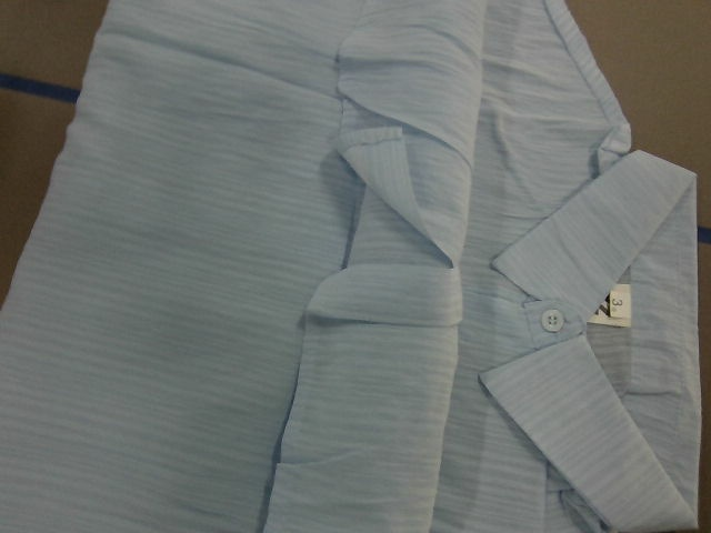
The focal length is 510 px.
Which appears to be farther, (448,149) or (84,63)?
(84,63)

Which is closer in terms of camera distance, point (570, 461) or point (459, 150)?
point (570, 461)

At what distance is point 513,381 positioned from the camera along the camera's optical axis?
0.28 m

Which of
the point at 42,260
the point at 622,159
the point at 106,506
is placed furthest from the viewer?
the point at 622,159

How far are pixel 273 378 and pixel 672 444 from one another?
8.45 inches

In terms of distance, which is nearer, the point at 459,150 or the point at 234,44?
the point at 459,150

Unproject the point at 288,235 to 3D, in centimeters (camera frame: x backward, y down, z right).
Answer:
(-29.2, -1.6, -3.9)

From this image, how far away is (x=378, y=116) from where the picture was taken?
317 millimetres

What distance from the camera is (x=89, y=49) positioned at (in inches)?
12.65

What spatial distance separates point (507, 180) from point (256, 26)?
188mm

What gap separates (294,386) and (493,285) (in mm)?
123

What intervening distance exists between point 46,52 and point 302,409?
27.0 cm

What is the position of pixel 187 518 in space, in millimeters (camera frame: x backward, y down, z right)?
(-252, 124, -83)

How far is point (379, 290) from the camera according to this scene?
0.28 meters

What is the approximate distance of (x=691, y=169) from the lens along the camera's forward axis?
0.32m

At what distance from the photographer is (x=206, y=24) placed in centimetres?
32.9

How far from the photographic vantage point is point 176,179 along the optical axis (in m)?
0.30

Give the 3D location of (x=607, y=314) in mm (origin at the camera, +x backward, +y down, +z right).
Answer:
(-290, 28, 141)

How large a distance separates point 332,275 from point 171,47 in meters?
0.18

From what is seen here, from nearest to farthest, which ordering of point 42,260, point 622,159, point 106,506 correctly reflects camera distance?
point 106,506, point 42,260, point 622,159

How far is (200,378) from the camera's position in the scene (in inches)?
10.62

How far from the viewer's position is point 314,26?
334mm

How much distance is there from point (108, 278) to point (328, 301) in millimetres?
121
